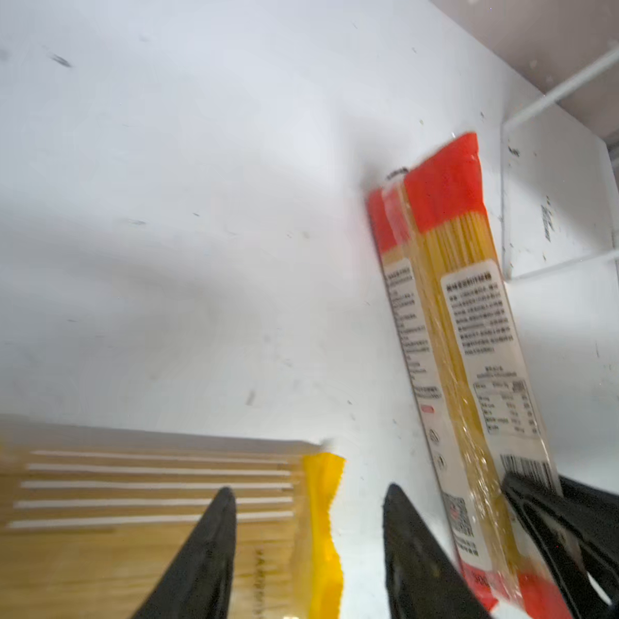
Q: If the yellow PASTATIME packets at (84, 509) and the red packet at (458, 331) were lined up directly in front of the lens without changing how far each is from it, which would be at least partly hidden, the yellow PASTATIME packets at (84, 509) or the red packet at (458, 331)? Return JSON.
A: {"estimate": "the red packet"}
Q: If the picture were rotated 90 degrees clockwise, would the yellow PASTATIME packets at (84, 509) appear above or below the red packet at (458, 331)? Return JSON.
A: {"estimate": "above"}
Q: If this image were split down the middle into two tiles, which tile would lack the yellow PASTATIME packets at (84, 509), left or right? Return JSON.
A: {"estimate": "right"}
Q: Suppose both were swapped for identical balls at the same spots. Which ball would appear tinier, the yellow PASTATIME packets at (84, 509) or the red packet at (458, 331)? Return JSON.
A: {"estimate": "the red packet"}
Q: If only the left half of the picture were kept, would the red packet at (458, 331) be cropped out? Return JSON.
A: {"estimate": "yes"}
